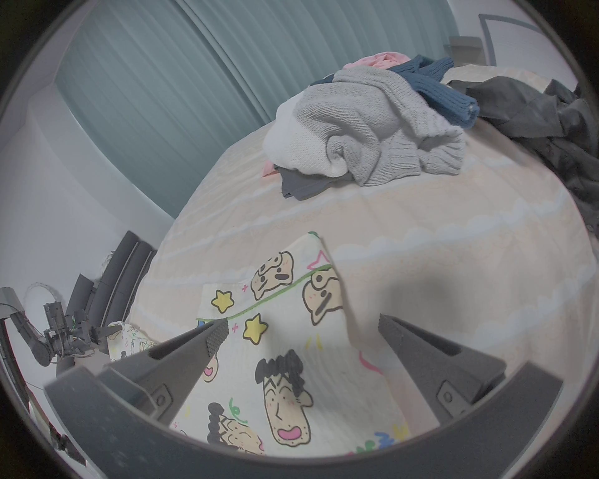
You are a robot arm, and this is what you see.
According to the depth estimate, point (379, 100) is 0.130 m from the camera.
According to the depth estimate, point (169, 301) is 0.221 m from the camera.
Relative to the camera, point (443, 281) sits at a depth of 0.082 m.
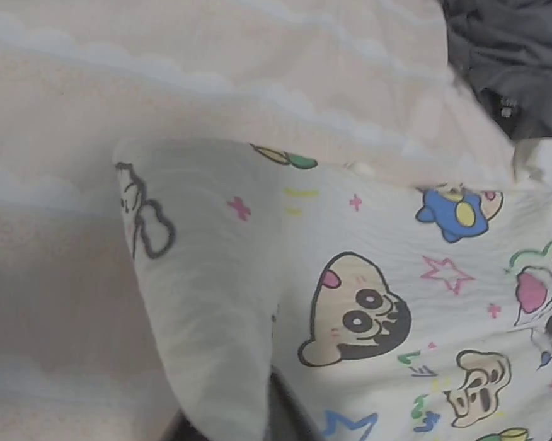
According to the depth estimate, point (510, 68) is 0.243 m from the camera.
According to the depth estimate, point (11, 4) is 0.116 m from the camera.
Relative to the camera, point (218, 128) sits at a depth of 0.160 m.
